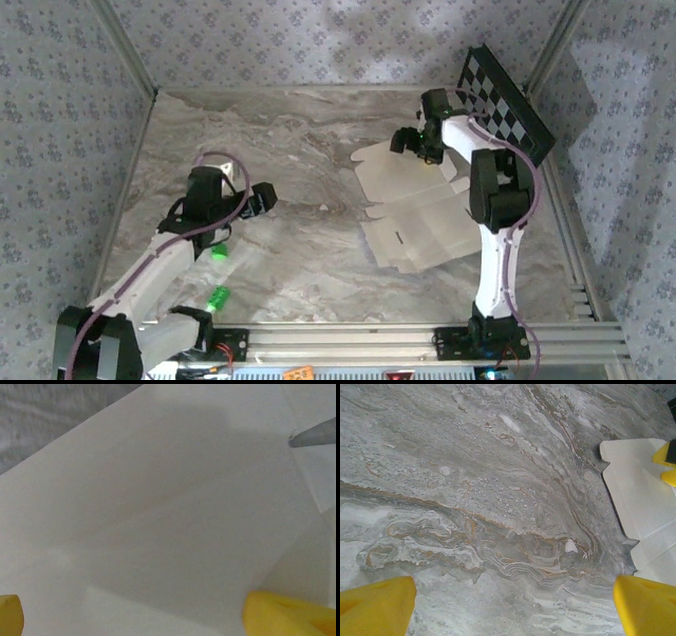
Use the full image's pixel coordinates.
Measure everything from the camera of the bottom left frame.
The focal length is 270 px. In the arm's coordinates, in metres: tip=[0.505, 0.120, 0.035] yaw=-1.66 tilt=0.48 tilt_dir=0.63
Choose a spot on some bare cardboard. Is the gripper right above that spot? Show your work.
Bare cardboard: pixel (171, 512)
Spot straight below the gripper: (146, 589)
Error right in the picture: about 0.010 m
Error up in the picture: about 0.031 m
Picture right, in the arm's axes = (cos(yaw), sin(yaw)) = (cos(-1.66), sin(-1.66)) = (-0.089, -0.996)
Picture up, in the arm's axes = (-sin(yaw), cos(yaw)) = (0.996, -0.089)
Move = error right * picture right + error up * picture up = 0.010 * (-0.089, -0.996) + 0.031 * (0.996, -0.089) = (0.030, -0.013) m
New position = tip + move = (0.505, 0.120) + (0.030, -0.013) = (0.535, 0.107) m
Distance to move = sqrt(0.030^2 + (-0.013)^2) = 0.033 m
Lined up (within 0.02 m)? 0.033 >= 0.02, so no
